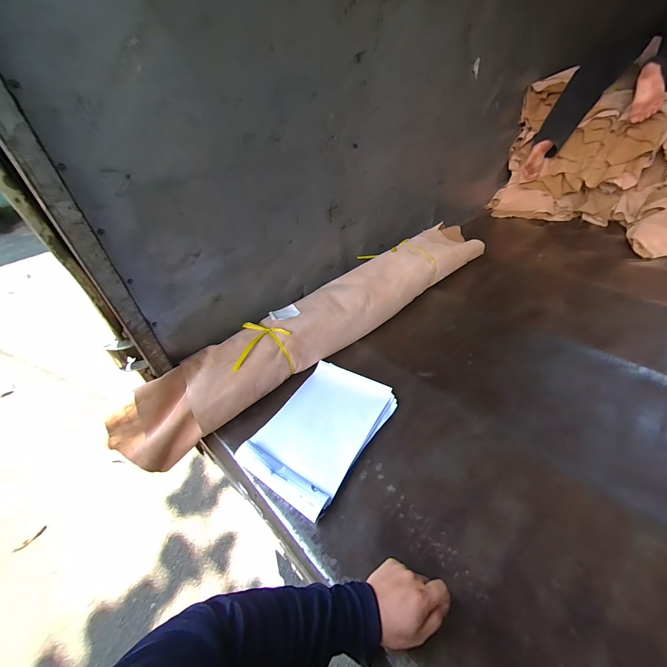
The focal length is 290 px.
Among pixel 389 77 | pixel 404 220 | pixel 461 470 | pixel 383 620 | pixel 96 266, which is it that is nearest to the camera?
pixel 383 620

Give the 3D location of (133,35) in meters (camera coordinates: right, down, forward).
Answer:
(-0.301, -0.448, 0.440)

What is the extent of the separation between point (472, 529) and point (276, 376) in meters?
0.481

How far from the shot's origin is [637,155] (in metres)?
1.160

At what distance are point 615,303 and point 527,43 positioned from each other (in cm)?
117.3

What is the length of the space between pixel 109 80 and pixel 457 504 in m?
0.886

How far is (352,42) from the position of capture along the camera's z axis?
2.241 ft

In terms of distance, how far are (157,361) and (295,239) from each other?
45.1 centimetres

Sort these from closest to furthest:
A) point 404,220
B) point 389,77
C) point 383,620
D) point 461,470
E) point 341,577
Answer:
point 383,620
point 341,577
point 461,470
point 389,77
point 404,220

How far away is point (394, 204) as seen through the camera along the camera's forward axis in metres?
1.038

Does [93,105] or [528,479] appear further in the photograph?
[528,479]

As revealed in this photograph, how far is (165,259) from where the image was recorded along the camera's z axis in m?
0.607

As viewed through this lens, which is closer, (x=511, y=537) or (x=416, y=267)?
(x=511, y=537)

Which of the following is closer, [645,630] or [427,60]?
[645,630]

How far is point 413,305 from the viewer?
3.118 ft

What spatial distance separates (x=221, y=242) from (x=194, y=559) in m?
1.185

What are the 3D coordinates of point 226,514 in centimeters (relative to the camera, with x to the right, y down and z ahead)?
(-43.6, 73.8, 119.2)

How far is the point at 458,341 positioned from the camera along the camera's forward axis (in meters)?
0.851

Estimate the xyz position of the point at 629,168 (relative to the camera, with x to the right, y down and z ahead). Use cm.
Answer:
(121.0, -67.5, 119.7)

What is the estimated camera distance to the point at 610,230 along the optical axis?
4.279 ft

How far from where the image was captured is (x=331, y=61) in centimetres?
66.6

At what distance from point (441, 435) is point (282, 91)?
2.615 feet

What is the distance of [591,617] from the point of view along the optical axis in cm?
40.9
